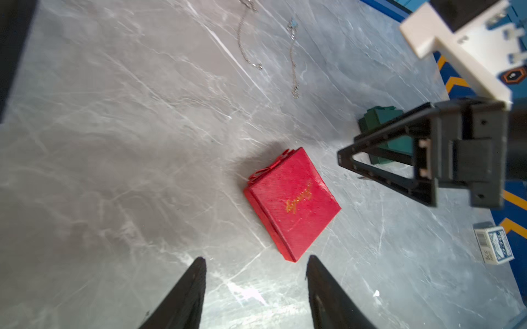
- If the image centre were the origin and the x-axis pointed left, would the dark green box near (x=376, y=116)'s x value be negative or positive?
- negative
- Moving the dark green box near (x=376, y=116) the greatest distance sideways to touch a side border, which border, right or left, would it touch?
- left
